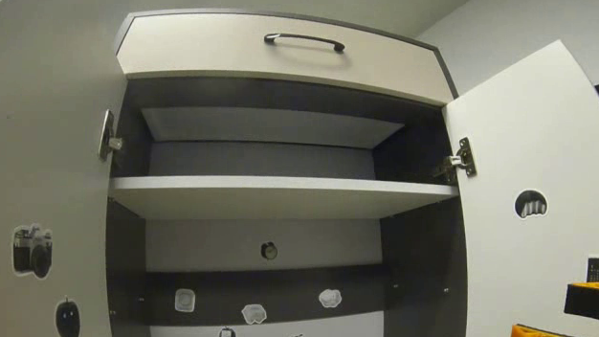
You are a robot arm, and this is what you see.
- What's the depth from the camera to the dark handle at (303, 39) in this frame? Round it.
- The dark handle at (303, 39) has a depth from the camera of 43 cm.
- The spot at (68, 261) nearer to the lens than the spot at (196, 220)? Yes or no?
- yes
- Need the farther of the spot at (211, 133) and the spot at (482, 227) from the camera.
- Of the two, the spot at (211, 133) and the spot at (482, 227), the farther is the spot at (211, 133).
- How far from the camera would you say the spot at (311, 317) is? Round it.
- Looking through the camera, the spot at (311, 317) is about 52 cm away.
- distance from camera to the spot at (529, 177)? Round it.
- The estimated depth of the spot at (529, 177) from the camera is 30 cm.
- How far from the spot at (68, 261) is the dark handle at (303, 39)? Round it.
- The Euclidean distance from the dark handle at (303, 39) to the spot at (68, 261) measures 44 cm.
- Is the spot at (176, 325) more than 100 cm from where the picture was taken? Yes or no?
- no
